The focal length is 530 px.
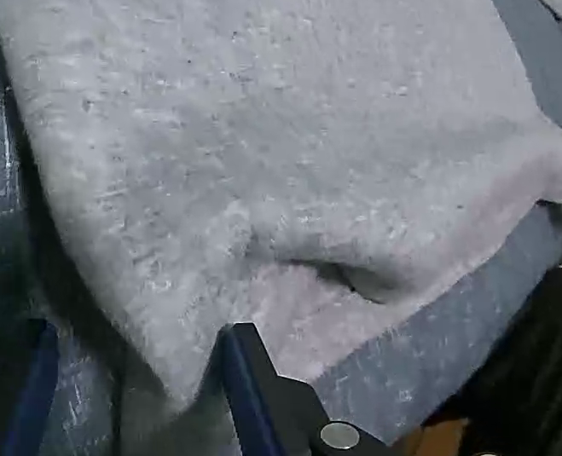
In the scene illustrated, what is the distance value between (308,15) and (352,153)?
0.206ft

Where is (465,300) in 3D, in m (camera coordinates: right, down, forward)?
(0.111, 0.043, 0.298)

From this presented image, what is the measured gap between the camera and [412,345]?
0.814ft

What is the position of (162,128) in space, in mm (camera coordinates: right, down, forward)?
(-32, -28, 141)

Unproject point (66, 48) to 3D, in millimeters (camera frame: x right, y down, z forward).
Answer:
(-54, -47, 123)

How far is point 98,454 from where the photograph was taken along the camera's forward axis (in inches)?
4.99

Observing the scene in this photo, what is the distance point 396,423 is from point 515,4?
0.496 m

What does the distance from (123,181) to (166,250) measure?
0.020 metres

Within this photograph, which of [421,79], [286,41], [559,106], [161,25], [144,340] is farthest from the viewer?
[559,106]

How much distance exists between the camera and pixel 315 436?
8.3 centimetres

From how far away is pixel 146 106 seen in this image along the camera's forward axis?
139 mm

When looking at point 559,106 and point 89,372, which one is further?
point 559,106

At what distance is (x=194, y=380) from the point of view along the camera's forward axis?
125 millimetres

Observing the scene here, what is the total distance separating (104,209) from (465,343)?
0.245 meters

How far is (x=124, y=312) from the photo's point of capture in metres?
0.117

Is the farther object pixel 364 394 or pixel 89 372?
pixel 364 394

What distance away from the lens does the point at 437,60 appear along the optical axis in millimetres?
299

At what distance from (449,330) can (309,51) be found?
168 mm

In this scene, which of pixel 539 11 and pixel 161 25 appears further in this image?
pixel 539 11

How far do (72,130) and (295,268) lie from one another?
0.087m

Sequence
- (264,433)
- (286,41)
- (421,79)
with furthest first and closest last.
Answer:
1. (421,79)
2. (286,41)
3. (264,433)

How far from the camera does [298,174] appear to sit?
17.4 centimetres

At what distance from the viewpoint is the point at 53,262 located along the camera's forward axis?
123 mm
